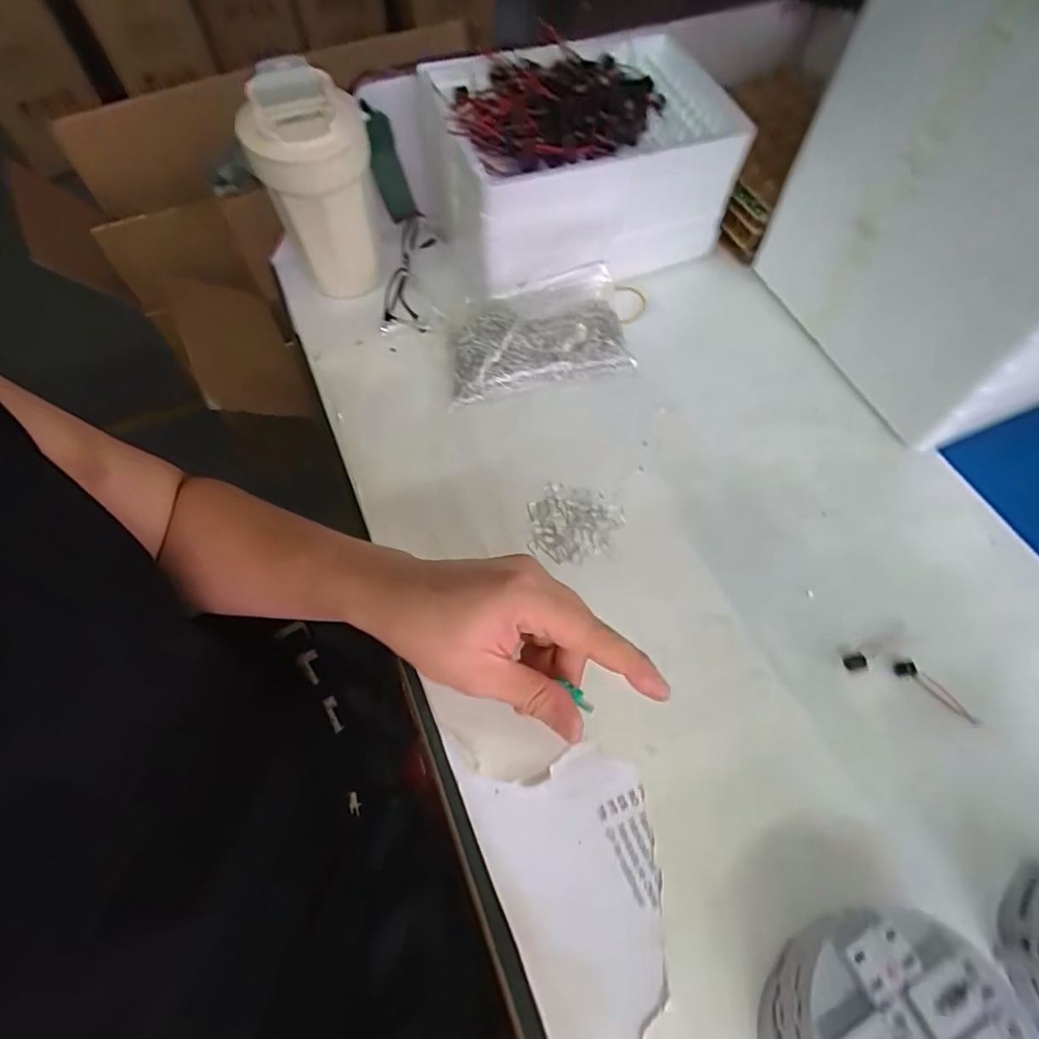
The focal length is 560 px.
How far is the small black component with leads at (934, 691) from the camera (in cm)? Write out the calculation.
Endpoints: (891, 664), (978, 720)
Physical size ≈ 6.6 cm
Size in the image = √((978 - 891)² + (720 - 664)²) = 103 px
Depth = focal length · physical size / size in the image = 560 · 6.6 / 103 = 35.9 cm
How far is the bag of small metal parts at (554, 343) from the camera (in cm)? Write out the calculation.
Endpoints: (450, 352), (619, 317)
Physical size ≈ 14.8 cm
Size in the image = √((619 - 450)² + (352 - 317)²) = 173 px
Depth = focal length · physical size / size in the image = 560 · 14.8 / 173 = 47.9 cm
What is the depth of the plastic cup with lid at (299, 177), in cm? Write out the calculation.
Endpoints: (263, 61), (375, 287)
Physical size ≈ 20.4 cm
Size in the image = √((375 - 263)² + (287 - 61)²) = 252 px
Depth = focal length · physical size / size in the image = 560 · 20.4 / 252 = 45.3 cm
